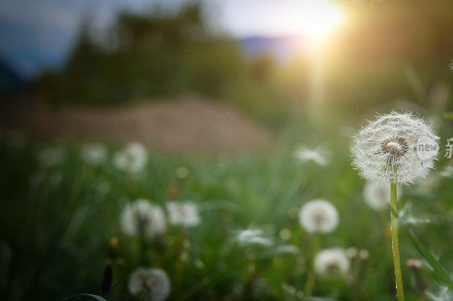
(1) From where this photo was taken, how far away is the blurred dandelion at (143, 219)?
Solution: About 42.8cm
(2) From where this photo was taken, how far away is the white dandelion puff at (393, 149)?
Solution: About 22.6cm
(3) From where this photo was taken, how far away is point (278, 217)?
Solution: About 58.5cm
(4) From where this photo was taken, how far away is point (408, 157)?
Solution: About 22.6cm
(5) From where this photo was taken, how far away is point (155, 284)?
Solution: About 34.1cm
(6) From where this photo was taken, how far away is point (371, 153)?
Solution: About 23.3cm
